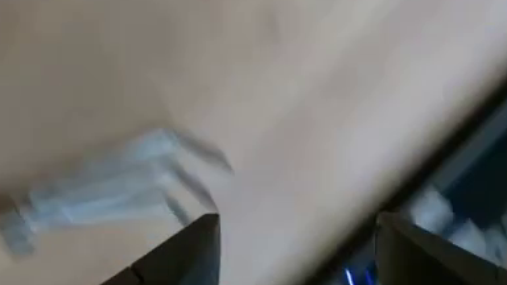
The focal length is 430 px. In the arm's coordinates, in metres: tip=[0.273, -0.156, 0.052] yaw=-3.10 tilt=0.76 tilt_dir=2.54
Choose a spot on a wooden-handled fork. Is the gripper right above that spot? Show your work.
Wooden-handled fork: at (81, 207)
Spot straight below the gripper: (177, 111)
Error right in the picture ~ -0.040 m
Error up in the picture ~ -0.022 m
Picture right, in the arm's axes = (cos(yaw), sin(yaw)) = (cos(-3.10), sin(-3.10)) = (-0.999, -0.042)
Picture up, in the arm's axes = (-sin(yaw), cos(yaw)) = (0.042, -0.999)
Move = error right * picture right + error up * picture up = -0.040 * (-0.999, -0.042) + (-0.022) * (0.042, -0.999) = (0.039, 0.024) m
New position = tip + move = (0.273, -0.156) + (0.039, 0.024) = (0.312, -0.132) m
Distance to move = sqrt(0.039**2 + 0.024**2) = 0.046 m
Lined up (within 0.02 m)? 0.046 >= 0.02, so no
